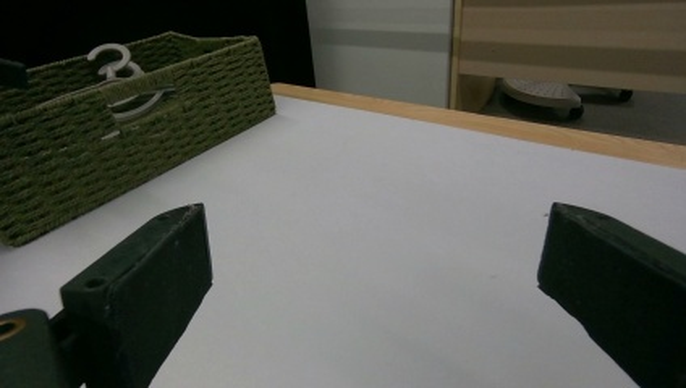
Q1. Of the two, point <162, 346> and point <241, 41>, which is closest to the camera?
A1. Point <162, 346>

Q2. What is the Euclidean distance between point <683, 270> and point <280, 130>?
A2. Around 49.8 centimetres

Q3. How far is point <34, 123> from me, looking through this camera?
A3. Around 34.6 centimetres

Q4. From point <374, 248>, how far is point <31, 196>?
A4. Around 35.4 centimetres

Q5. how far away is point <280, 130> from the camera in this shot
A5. Around 52.4 centimetres

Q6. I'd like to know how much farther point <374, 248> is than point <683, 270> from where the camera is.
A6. Around 24.0 centimetres

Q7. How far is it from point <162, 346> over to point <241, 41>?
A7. Around 53.7 centimetres

